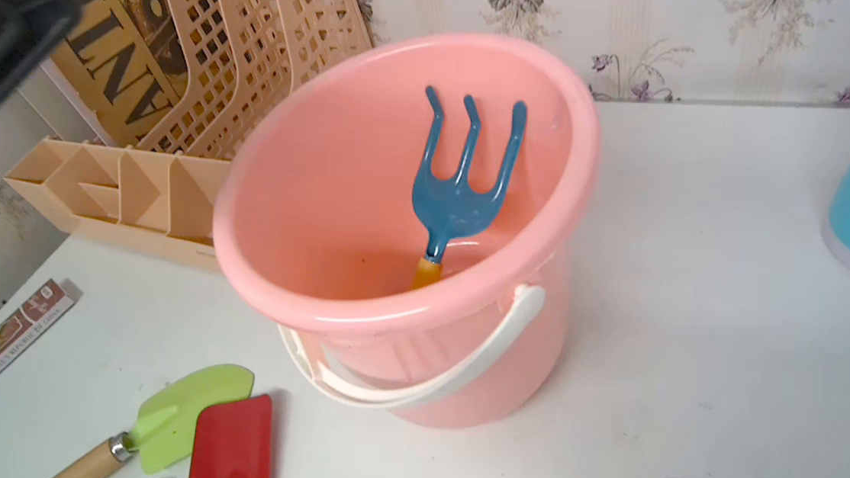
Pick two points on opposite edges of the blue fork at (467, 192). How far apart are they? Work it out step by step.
Real size ≈ 6.7 cm
Opposite edges: (414, 186), (504, 197)
Size in the image = sqrt((504 - 414)^2 + (197 - 186)^2) = 91 px
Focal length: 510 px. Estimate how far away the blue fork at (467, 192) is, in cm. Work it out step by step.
Distance from the camera = focal length * real size / size in the image = 510 * 6.7 / 91 = 37.5 cm
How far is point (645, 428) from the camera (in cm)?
33.1
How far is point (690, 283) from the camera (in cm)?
38.9
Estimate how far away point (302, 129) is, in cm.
34.5
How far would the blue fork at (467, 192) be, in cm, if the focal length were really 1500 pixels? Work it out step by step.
Distance from the camera = focal length * real size / size in the image = 1500 * 6.7 / 91 = 110.4 cm
